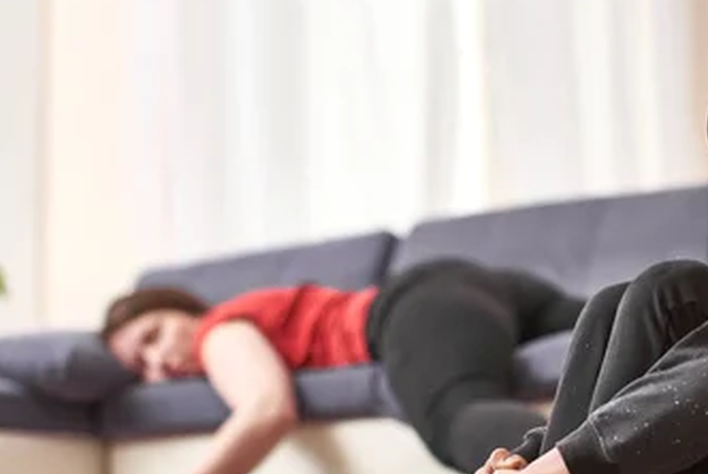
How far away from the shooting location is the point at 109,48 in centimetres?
506

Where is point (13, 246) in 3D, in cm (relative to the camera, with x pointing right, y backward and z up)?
(-99, -497, -3)

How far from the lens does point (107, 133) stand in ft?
16.4

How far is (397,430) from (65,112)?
98.8 inches

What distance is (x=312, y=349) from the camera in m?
3.03

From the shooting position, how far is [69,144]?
506 cm

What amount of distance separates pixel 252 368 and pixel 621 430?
1837mm

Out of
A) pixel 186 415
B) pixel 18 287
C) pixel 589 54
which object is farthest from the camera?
pixel 18 287

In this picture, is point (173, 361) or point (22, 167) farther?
point (22, 167)

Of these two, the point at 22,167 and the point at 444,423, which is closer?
the point at 444,423

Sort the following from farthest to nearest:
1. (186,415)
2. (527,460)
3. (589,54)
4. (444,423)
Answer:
(589,54), (186,415), (444,423), (527,460)

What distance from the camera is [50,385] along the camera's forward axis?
10.4ft

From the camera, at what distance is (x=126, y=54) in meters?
5.03

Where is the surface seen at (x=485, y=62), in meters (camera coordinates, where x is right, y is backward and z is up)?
(0.33, -4.29, 0.44)

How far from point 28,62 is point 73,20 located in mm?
189

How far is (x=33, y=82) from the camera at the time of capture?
5.09 meters

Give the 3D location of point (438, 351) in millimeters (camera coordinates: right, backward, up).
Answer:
(130, -2600, -177)

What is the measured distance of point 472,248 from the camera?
3.55m

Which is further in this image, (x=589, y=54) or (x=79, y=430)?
(x=589, y=54)

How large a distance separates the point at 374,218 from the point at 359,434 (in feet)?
4.97

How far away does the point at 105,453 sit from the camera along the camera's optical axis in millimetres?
3326

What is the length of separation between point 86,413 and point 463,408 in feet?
3.53

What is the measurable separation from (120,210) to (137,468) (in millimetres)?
1800
